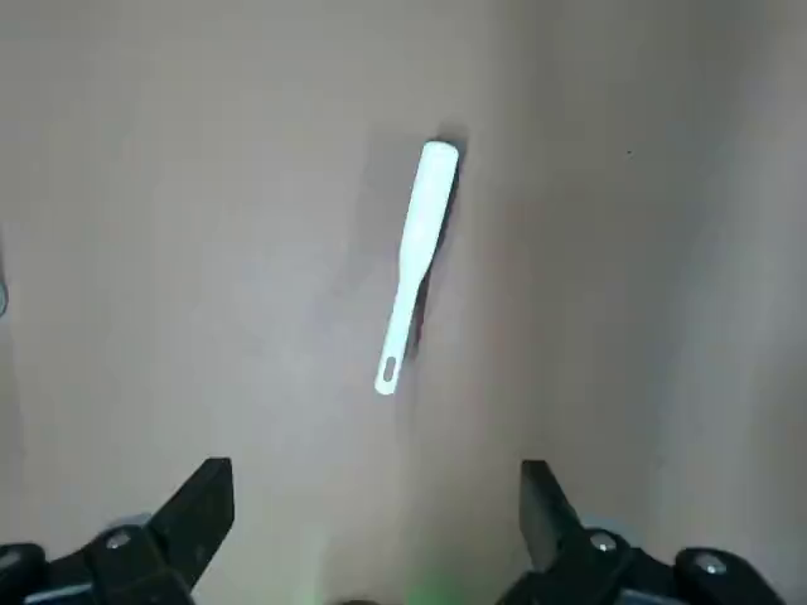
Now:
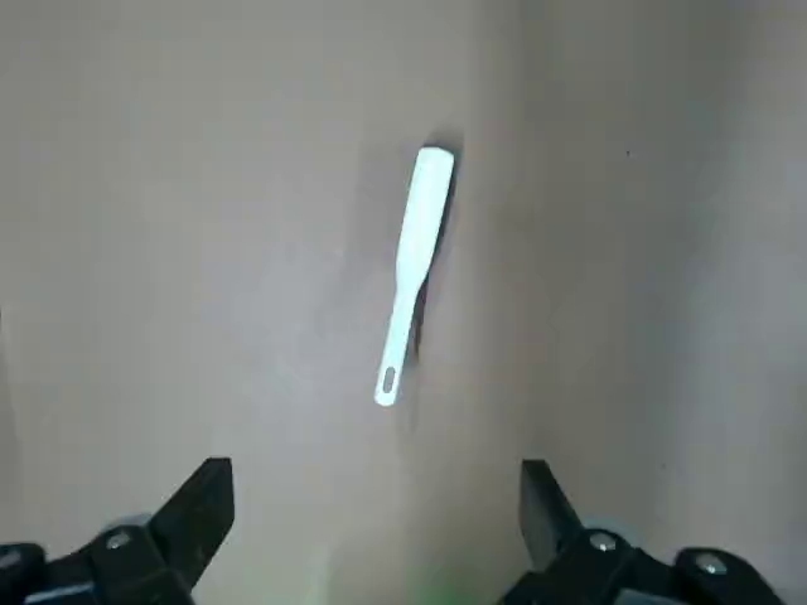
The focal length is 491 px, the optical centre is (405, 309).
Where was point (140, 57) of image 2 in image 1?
[151, 47]
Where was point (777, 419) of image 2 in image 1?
[773, 419]
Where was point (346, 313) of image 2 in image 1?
[348, 305]
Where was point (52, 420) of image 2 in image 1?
[53, 405]
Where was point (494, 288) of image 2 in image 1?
[495, 283]
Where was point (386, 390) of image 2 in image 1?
[386, 378]
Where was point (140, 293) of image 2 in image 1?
[145, 280]
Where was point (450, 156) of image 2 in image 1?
[455, 151]
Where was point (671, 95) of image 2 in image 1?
[673, 96]
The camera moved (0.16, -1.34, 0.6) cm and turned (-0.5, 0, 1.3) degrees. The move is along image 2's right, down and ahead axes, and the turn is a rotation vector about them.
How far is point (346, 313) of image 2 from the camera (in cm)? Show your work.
In image 1: (348, 305)
Lens distortion: small
Corrected for the turn = (348, 305) rotated by (0.5, 0, -1.3) degrees = (348, 302)
Parallax in y = 302 − 313 = -11 px
Pixels from centre = 302 − 309 = -7 px
Depth = (focal length × move down − pixels from centre × move ahead) / parallax = (491 × (-1.34) − (-7) × 0.6) / (-11) = (-657.94 − (-4.2)) / (-11) = -653.74 / (-11) = 59.4 cm
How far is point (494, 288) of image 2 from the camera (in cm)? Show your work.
In image 1: (495, 283)
Lens distortion: small
Corrected for the turn = (495, 283) rotated by (0.5, 0, -1.3) degrees = (494, 277)
Parallax in y = 277 − 288 = -11 px
Pixels from centre = 277 − 309 = -32 px
Depth = (focal length × move down − pixels from centre × move ahead) / parallax = (491 × (-1.34) − (-32) × 0.6) / (-11) = (-657.94 − (-19.2)) / (-11) = -638.74 / (-11) = 58.1 cm
